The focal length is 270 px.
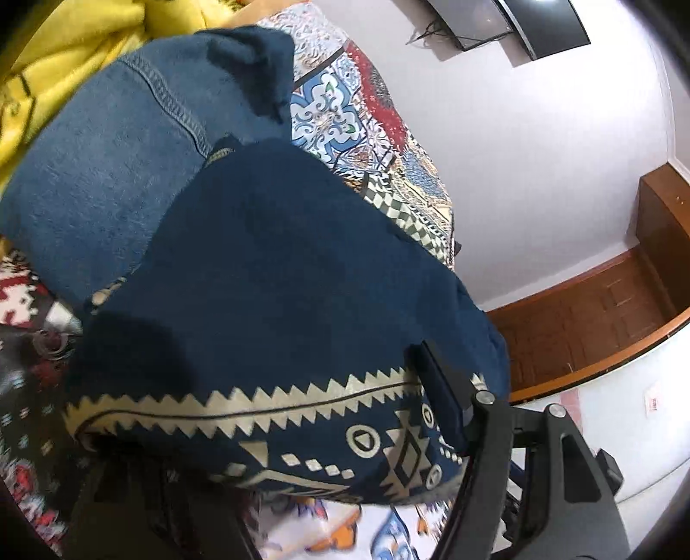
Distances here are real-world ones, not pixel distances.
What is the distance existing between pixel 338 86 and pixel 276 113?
0.417ft

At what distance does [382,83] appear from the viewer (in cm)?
44.5

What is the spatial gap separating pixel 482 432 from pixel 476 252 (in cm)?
189.8

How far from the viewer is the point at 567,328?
1.462 metres

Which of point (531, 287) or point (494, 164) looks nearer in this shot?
point (494, 164)

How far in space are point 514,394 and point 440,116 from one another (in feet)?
4.655

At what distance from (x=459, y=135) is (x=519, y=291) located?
151.6cm

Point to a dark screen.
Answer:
(517, 21)

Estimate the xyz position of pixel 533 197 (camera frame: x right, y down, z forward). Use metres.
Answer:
(1.165, -0.504, 1.281)

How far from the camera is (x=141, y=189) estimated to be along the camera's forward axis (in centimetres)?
11.0

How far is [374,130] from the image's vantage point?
0.407 m

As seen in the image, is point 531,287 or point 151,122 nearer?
point 151,122

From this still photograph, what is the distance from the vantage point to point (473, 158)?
1.193 meters

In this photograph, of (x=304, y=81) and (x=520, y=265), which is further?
(x=520, y=265)

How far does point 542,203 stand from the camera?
1.299 m

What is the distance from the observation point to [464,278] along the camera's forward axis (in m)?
1.943

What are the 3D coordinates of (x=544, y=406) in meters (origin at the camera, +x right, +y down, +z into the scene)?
(0.976, 0.630, 0.907)

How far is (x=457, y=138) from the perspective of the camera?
1123mm
